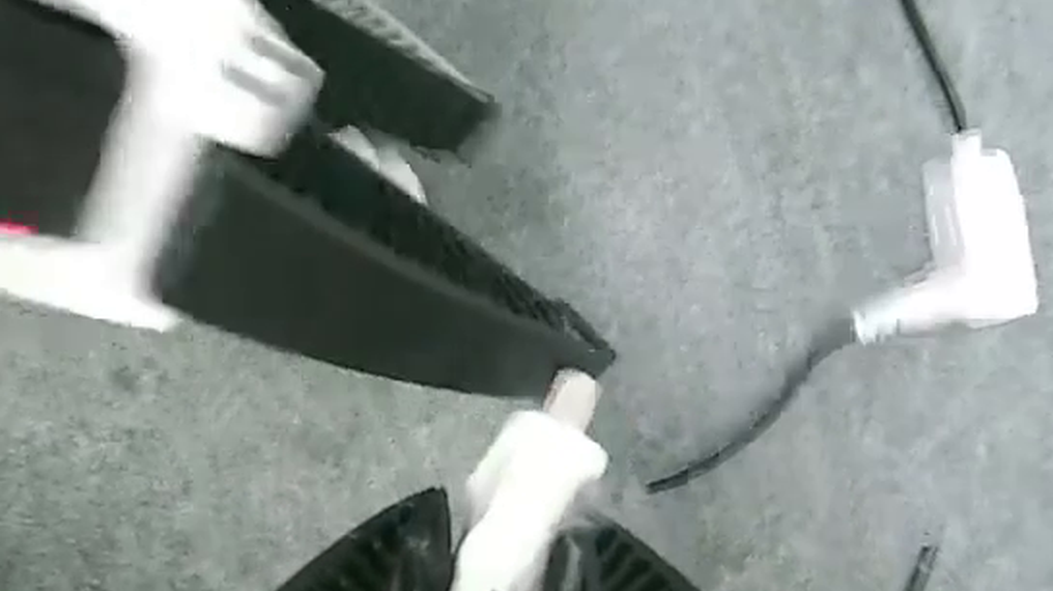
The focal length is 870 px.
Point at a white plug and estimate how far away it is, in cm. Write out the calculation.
Position in the image: (978, 282)
Opposite edges: (925, 165), (948, 324)
Size in pixels = sqrt((948 - 925)^2 + (324 - 165)^2) = 161 px
Physical size: about 5.8 cm
Distance = focal length * physical size / size in pixels = 870 * 5.8 / 161 = 31.3 cm
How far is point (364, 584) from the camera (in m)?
0.104
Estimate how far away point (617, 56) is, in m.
0.264
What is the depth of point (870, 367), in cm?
31.5
